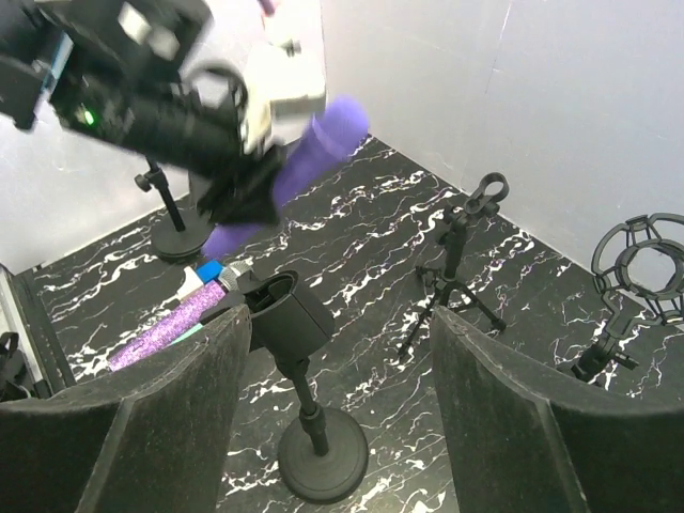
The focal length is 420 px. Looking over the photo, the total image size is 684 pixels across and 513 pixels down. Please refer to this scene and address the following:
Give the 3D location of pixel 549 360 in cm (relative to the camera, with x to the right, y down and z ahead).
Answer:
(28.6, 13.8, 57.4)

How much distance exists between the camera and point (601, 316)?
614mm

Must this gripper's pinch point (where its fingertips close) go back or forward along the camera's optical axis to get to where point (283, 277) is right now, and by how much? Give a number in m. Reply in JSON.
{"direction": "forward", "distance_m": 0.117}

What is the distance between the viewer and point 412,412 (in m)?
0.538

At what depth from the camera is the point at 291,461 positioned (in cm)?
50.3

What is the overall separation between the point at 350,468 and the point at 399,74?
67.0 centimetres

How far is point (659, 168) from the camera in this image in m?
0.519

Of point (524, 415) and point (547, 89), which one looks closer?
point (524, 415)

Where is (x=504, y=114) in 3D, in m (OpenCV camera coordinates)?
(0.254, -0.228, 0.652)

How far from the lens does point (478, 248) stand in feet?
2.326

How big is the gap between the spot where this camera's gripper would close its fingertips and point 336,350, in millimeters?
465

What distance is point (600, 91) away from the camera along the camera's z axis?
52.9 centimetres

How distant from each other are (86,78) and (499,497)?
11.70 inches

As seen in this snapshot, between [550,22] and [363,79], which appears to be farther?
[363,79]

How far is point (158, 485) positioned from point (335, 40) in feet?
3.094

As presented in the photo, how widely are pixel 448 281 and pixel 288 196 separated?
0.256m

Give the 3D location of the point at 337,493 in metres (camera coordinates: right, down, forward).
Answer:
(-0.006, 0.268, 0.480)

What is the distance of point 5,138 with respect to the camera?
632 millimetres

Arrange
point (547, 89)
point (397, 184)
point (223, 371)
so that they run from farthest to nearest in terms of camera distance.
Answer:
point (397, 184) → point (547, 89) → point (223, 371)

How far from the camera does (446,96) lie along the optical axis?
2.373 feet

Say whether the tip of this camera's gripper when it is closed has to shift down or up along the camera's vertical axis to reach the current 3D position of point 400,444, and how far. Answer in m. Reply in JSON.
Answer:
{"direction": "down", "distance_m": 0.206}

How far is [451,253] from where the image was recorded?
51.4cm

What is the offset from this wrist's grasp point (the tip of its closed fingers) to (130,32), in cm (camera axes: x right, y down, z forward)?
(-12.2, -15.3, 9.3)

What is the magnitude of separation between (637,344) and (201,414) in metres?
0.664

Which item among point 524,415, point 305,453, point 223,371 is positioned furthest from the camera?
point 305,453

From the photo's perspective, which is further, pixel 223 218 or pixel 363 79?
pixel 363 79

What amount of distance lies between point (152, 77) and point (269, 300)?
0.159 meters
